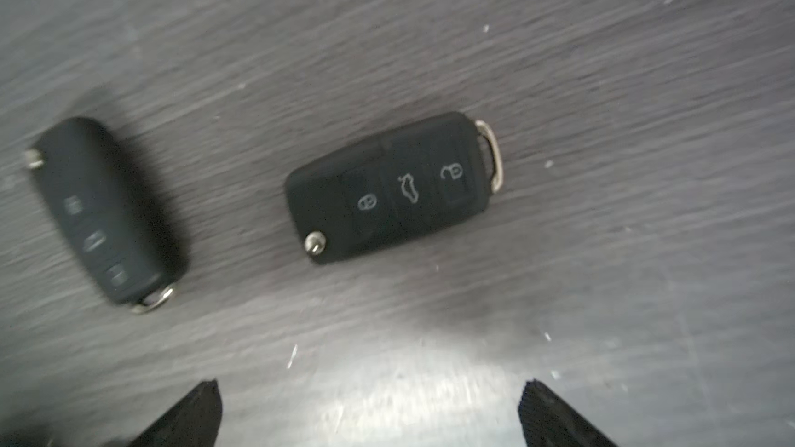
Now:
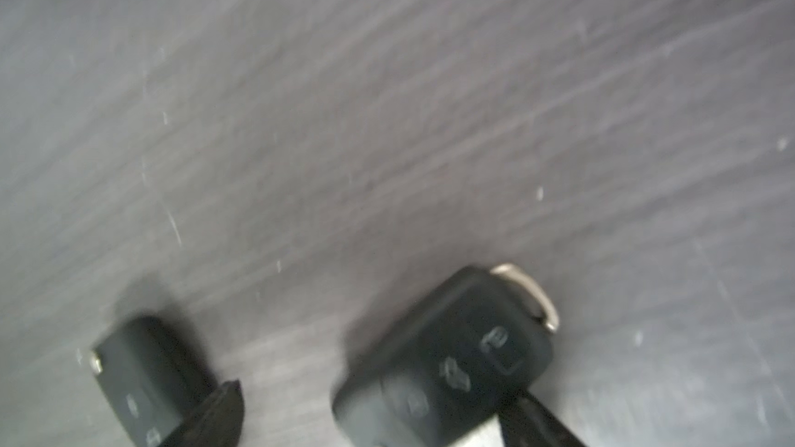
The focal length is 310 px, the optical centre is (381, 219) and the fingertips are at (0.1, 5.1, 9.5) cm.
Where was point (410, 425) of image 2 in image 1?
[352, 217]
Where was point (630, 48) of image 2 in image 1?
out of view
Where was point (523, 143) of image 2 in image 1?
out of view
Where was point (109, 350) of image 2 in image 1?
[52, 145]
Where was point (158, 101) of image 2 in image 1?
out of view
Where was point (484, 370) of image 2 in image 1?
[432, 194]
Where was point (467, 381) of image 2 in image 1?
[416, 196]
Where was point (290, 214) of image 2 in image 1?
[258, 34]
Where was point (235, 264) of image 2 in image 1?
[195, 81]
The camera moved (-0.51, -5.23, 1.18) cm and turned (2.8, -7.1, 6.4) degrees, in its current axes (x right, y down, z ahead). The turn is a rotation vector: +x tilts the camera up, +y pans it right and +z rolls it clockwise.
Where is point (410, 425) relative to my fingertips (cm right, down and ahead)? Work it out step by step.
In image 1: (352, 217)
Lens distortion: small
Corrected for the turn = (352, 217) rotated by (-2.8, 7.1, -6.4) degrees = (391, 233)
Disparity in y = 233 - 425 = -192 px
Pixels from centre = 233 - 219 = 14 px
Depth = (focal length × move down - pixels from centre × move ahead) / disparity = (310 × (-5.23) - 14 × 1.18) / (-192) = (-1621.3 - 16.52) / (-192) = -1637.82 / (-192) = 8.5 cm
Right of the camera ≈ 0.8 cm
Down from the camera ≈ 5.3 cm
Offset = (right, down, depth) - fingertips = (0.8, 5.3, 8.5) - (0.1, 5.1, 9.5) = (0.7, 0.2, -1.0) cm
Would closing now pinch that exact spot? yes
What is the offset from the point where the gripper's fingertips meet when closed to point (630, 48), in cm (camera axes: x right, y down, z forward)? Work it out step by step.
In image 1: out of view, so can't triangulate
Depth by eye ≈ 8.1 cm
Right of the camera ≈ 6.5 cm
Down from the camera ≈ -4.2 cm
Offset = (right, down, depth) - fingertips = (6.5, -4.2, 8.1) - (0.1, 5.1, 9.5) = (6.4, -9.3, -1.4) cm
Would closing now pinch that exact spot? no
